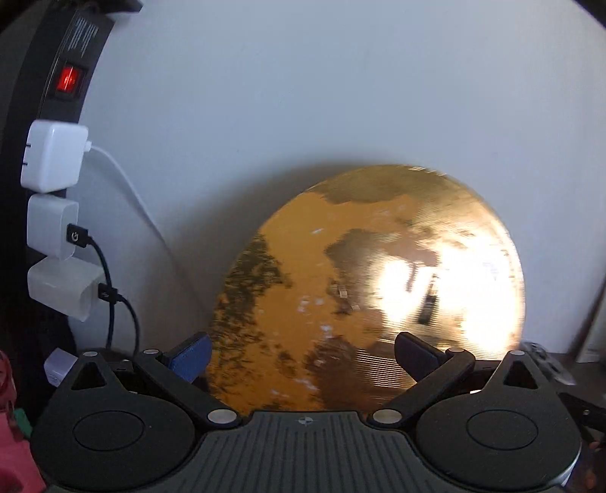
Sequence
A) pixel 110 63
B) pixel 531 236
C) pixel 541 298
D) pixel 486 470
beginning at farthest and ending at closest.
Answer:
pixel 541 298
pixel 531 236
pixel 110 63
pixel 486 470

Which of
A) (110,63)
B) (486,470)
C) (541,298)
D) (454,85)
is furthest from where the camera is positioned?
(541,298)

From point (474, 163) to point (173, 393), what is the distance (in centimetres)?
36.3

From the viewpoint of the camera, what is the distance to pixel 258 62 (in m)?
0.217

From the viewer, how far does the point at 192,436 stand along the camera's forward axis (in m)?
0.050

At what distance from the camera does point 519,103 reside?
255 millimetres

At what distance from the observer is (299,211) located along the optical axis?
0.227 meters

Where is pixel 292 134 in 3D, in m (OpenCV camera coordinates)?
(-0.012, -0.126, 0.250)

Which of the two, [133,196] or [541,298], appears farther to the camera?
[541,298]

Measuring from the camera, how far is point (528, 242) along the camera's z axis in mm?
338

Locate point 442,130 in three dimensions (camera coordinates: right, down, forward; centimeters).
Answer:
(15.6, -15.3, 26.4)

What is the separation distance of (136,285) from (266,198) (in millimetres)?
180

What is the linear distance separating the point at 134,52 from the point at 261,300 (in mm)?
288

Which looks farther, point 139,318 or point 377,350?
point 139,318

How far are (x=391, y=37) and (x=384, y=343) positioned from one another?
32.0 centimetres

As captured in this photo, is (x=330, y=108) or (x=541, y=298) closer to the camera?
(x=330, y=108)

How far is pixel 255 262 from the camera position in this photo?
8.96 inches

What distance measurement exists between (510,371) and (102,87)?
0.382 meters

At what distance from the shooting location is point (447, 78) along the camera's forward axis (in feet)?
0.788

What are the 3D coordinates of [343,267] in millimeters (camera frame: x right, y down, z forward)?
(31, 2, 232)

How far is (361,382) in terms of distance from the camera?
249 mm

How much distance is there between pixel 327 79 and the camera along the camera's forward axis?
0.233 m

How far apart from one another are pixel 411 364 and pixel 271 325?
13.9 centimetres
